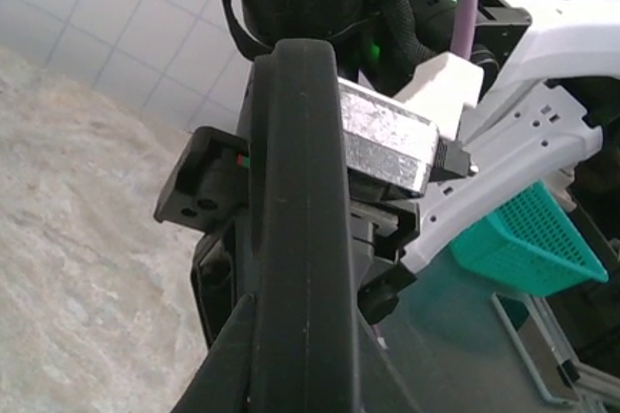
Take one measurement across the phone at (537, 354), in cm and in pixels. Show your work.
True size ≈ 16.9 cm
Endpoints: (507, 296), (564, 403)
Apparent size = √((564 − 507)² + (403 − 296)²) = 121 px
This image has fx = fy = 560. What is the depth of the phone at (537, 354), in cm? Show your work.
Depth = focal length × true size ÷ apparent size = 560 × 16.9 ÷ 121 = 78.2 cm
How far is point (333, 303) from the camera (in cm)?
6.6
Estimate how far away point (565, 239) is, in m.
0.949
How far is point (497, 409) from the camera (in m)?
0.651
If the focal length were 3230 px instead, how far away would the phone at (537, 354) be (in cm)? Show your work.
Depth = focal length × true size ÷ apparent size = 3230 × 16.9 ÷ 121 = 451.1 cm
